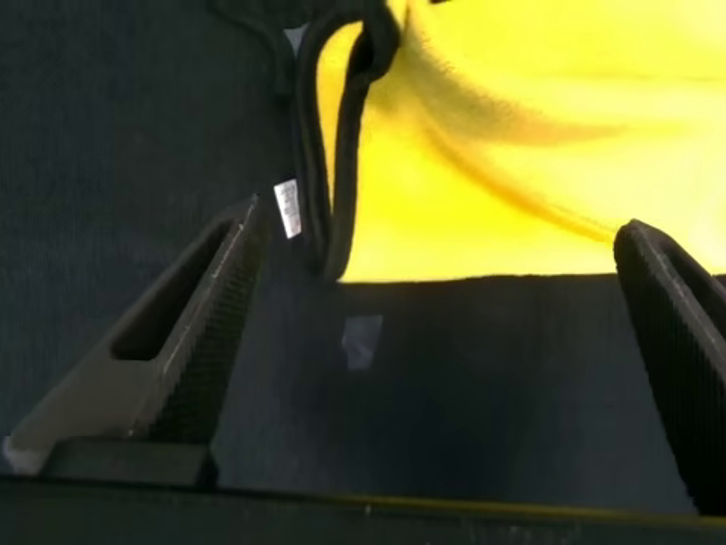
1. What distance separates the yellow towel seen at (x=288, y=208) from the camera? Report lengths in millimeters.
230
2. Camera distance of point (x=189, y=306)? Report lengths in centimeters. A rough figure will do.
9
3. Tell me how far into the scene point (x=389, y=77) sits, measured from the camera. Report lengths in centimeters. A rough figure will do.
22
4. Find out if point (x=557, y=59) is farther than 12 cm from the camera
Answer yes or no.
yes
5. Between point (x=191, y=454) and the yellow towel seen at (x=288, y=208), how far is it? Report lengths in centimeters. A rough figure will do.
18
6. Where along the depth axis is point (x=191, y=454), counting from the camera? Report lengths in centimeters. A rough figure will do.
6
